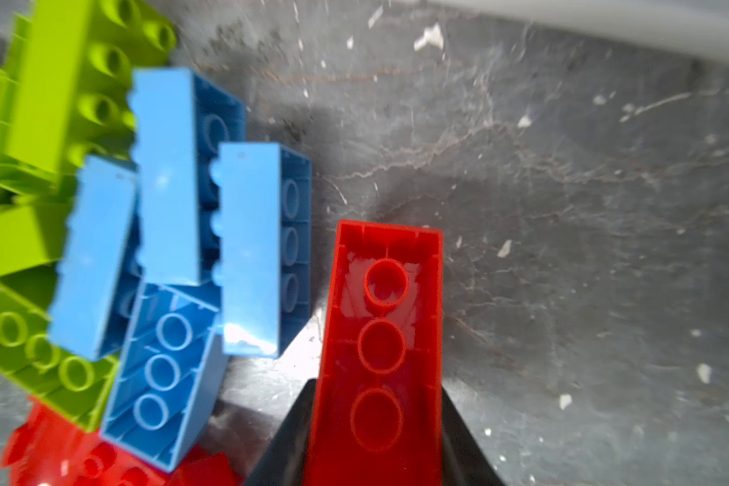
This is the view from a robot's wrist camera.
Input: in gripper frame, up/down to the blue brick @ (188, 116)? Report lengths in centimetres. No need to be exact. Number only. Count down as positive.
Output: -8
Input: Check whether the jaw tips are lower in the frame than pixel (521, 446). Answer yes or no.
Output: No.
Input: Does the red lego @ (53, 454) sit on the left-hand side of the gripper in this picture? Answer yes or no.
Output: Yes.
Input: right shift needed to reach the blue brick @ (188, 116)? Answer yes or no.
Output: No.
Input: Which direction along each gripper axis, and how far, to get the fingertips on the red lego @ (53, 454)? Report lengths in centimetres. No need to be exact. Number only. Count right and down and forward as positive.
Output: -14, 5, 1
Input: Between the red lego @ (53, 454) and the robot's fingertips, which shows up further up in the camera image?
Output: The robot's fingertips.
